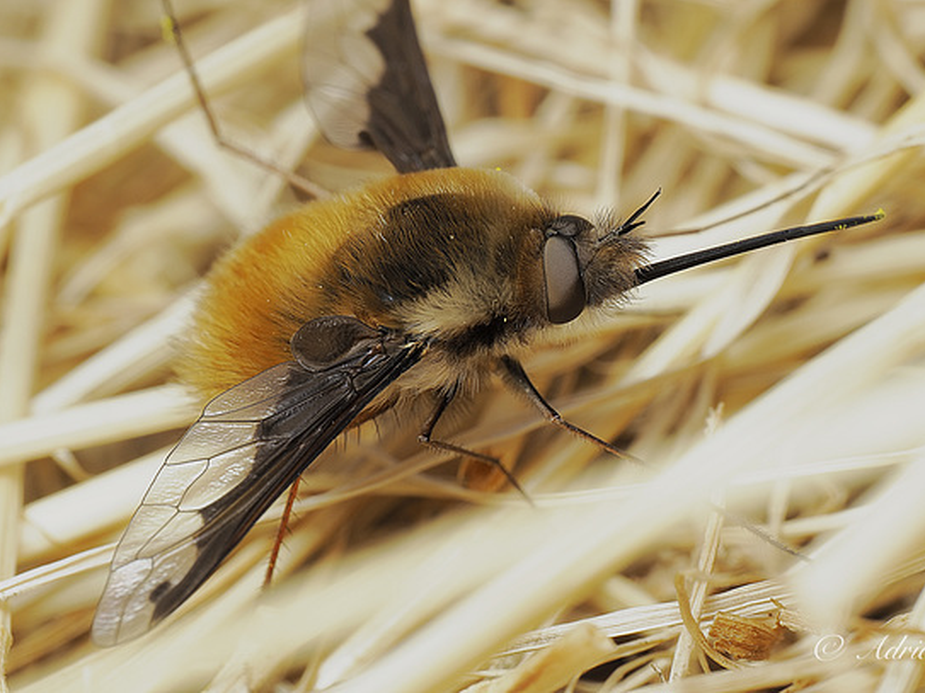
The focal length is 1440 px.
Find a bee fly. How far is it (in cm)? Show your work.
Position in the image: (365, 297)
Edge pixels: (106, 644), (460, 174)
Apparent size = √((460 - 106)² + (644 - 174)²) = 588 px
Physical size ≈ 1.4 cm
Depth = focal length · physical size / apparent size = 1440 · 1.4 / 588 = 3.4 cm
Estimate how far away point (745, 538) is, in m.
0.036
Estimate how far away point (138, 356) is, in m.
0.042
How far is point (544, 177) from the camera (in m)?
0.048
